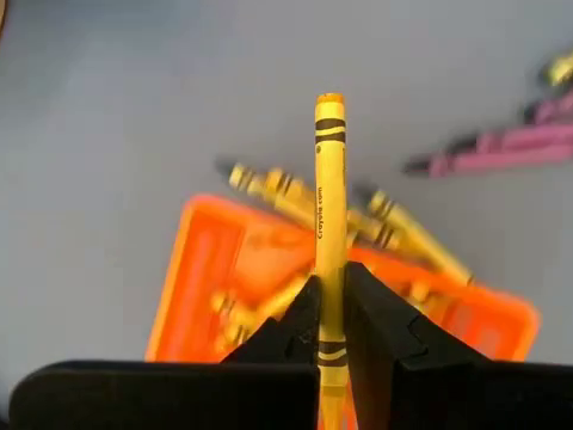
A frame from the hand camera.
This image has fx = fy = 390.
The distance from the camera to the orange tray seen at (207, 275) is 0.203 m.
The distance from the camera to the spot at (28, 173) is 0.245 m.
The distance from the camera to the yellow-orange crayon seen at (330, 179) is 0.103 m.
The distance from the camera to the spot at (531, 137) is 0.190 m.
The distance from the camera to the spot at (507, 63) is 0.194 m.
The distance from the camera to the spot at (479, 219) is 0.204 m.
